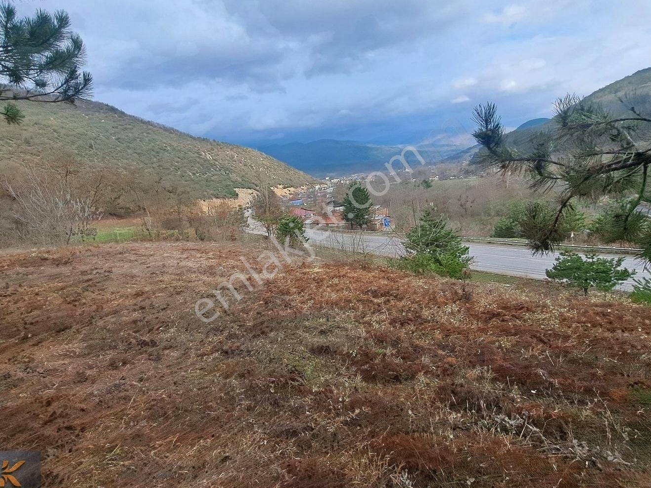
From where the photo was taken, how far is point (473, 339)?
131 inches

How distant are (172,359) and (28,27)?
3.54 m

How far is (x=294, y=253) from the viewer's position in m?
11.2

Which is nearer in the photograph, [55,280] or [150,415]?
[150,415]

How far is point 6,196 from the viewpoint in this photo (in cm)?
1301

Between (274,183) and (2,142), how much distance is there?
2213cm

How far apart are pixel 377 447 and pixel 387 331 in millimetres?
1767

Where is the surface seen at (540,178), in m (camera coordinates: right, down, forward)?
(1.91, -0.59, 3.31)

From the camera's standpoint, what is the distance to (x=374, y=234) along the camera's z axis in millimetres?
15317

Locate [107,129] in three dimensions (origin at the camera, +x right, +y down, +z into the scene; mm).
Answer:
(-20725, -10854, 34232)

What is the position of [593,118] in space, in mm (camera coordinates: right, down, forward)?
(2239, -1046, 3121)

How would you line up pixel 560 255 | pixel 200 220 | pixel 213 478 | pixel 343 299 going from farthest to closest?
pixel 200 220 → pixel 560 255 → pixel 343 299 → pixel 213 478

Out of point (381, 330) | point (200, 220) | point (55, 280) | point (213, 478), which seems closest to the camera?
point (213, 478)

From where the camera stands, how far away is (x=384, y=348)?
331cm

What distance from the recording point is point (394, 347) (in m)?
3.31

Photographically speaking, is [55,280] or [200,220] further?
[200,220]

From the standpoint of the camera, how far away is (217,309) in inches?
190

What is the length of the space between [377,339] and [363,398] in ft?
3.37

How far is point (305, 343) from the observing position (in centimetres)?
351

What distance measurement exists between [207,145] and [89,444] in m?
44.7

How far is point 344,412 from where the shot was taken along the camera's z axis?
2329 millimetres

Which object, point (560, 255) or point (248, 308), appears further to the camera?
point (560, 255)

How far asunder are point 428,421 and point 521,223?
9.76ft
